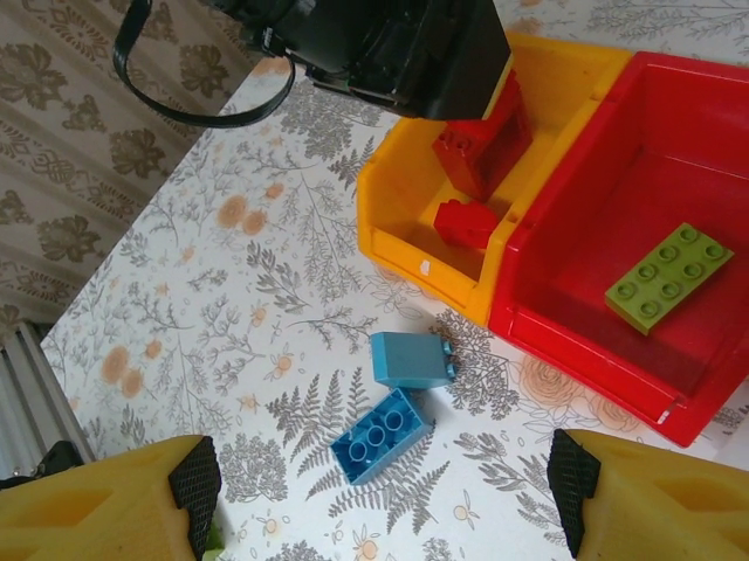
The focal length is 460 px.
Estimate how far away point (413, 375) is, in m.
0.293
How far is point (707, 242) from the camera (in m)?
0.260
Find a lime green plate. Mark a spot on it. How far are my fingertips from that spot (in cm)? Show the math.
Where the fingertips would meet: pixel (383, 454), depth: about 9.3 cm
Lime green plate: pixel (667, 276), depth: about 26.2 cm
Ahead = object depth - fingertip depth = 26.2 - 9.3 = 16.9 cm
Right of the fingertips: about 16.6 cm
Down from the fingertips: about -3.8 cm
Total distance = sqrt(ahead^2 + right^2 + down^2) = sqrt(16.9^2 + 16.6^2 + (-3.8)^2) = 24.0 cm
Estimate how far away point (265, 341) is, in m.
0.402
